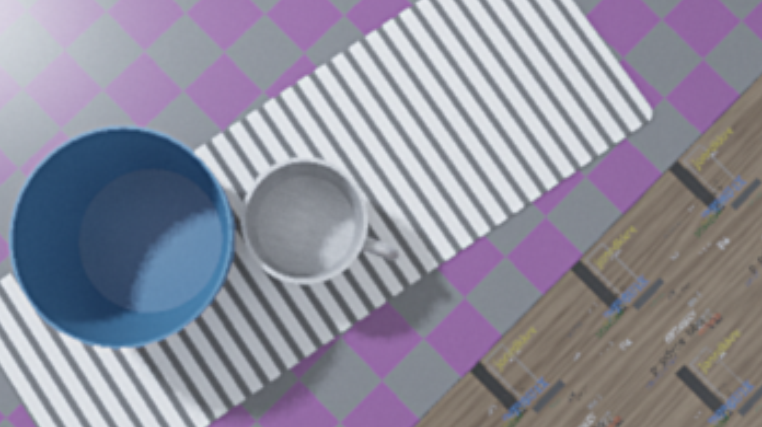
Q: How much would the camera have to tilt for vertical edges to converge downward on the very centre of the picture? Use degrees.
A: 5 degrees.
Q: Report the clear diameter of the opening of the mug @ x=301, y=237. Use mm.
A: 91 mm.
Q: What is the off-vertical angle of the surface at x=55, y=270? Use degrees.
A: 10 degrees.
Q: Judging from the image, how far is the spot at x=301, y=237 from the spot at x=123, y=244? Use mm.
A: 153 mm.
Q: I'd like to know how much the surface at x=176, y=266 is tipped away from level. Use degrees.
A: 0 degrees.
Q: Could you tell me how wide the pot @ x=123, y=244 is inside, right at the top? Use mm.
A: 158 mm.
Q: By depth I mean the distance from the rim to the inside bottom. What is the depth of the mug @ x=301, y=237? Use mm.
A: 87 mm.
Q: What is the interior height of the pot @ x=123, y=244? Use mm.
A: 123 mm.
